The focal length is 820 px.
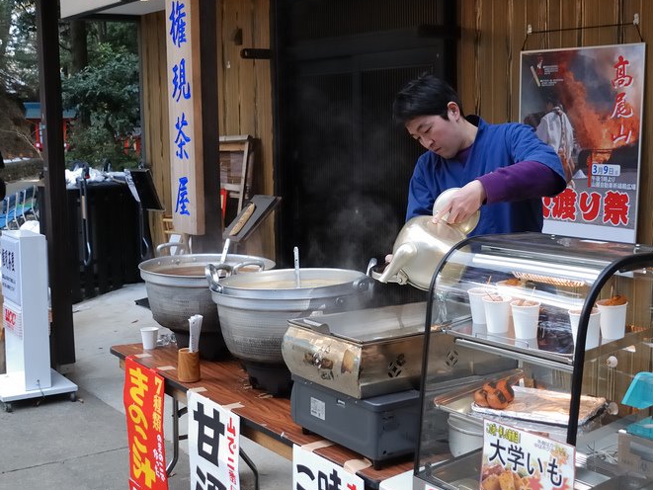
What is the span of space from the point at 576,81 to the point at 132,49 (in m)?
17.9

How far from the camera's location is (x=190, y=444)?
12.0ft

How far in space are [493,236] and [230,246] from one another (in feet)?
7.70

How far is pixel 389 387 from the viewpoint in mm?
2632

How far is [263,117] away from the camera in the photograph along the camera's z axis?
8.69 metres

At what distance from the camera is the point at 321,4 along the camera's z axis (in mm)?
7584

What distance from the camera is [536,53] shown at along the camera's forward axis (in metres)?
5.53

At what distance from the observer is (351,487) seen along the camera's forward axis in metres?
2.61

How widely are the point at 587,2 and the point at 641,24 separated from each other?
44cm

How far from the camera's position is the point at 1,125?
1241 inches

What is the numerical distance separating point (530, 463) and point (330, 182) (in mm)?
6025

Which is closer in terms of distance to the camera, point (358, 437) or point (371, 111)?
point (358, 437)

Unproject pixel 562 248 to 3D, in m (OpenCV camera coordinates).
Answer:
(0.67, 0.01, 2.32)

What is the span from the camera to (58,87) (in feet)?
23.4

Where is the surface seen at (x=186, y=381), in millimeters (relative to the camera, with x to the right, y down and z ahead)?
(-632, 617, 3730)

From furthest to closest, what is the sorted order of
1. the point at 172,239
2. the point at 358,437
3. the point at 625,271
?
the point at 172,239 > the point at 358,437 > the point at 625,271

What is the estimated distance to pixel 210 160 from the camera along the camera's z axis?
4.84 meters

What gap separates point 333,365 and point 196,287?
1322 millimetres

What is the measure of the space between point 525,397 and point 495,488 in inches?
13.5

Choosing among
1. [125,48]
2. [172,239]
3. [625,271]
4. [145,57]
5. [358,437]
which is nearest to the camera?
[625,271]

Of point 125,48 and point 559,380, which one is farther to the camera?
point 125,48

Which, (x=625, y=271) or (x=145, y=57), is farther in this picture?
(x=145, y=57)

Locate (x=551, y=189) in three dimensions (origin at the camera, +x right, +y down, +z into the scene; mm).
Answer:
(800, -198, 2889)
